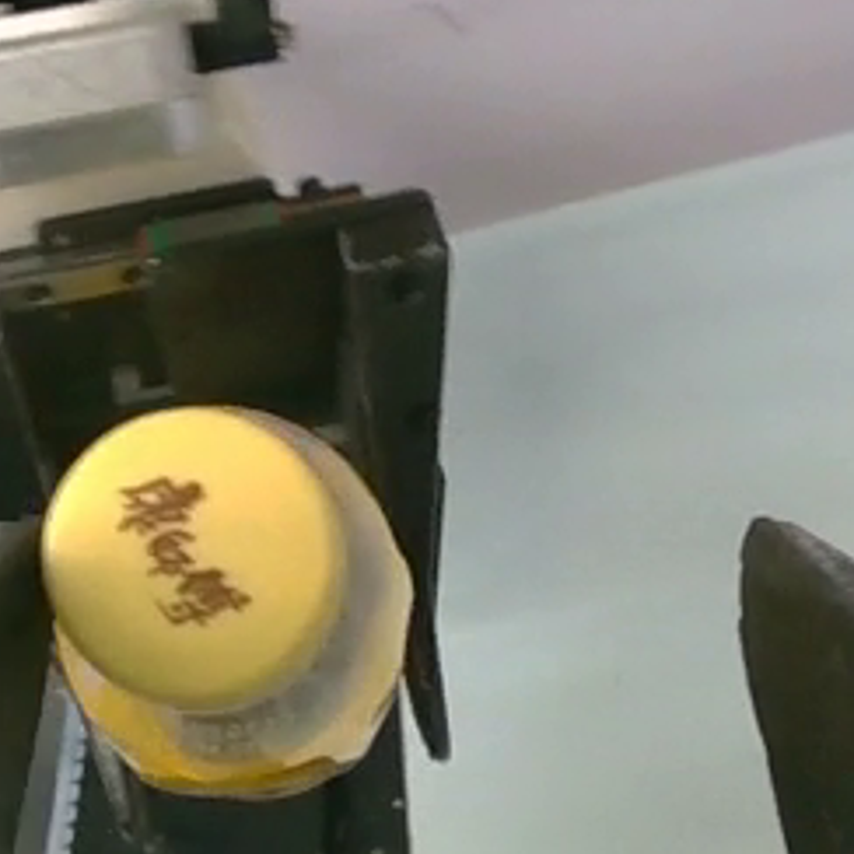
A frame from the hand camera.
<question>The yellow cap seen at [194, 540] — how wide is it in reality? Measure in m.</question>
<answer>0.03 m</answer>
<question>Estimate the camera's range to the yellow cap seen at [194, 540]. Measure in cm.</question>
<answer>14 cm</answer>
